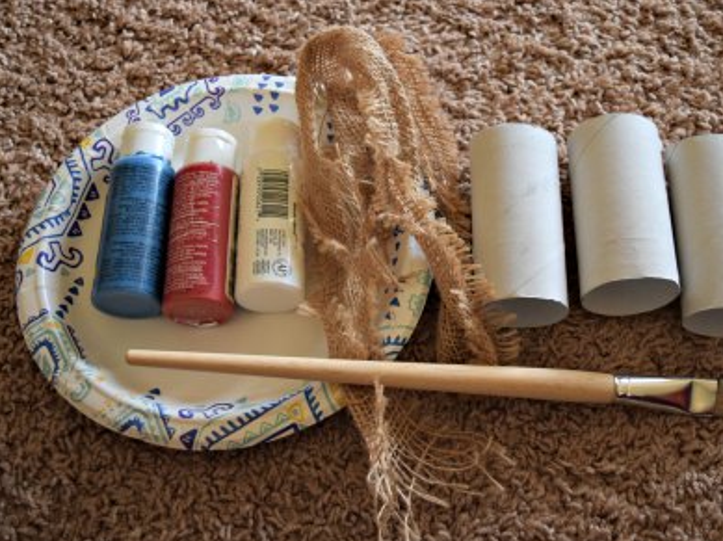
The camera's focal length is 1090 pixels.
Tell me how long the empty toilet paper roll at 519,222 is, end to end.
approx. 9.7 centimeters
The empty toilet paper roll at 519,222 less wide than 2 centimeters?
no
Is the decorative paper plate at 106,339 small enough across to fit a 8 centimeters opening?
no
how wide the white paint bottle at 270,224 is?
approx. 3.0 centimeters
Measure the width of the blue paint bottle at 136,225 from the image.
approx. 3.0 centimeters
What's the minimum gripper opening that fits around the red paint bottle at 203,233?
approx. 3.0 centimeters
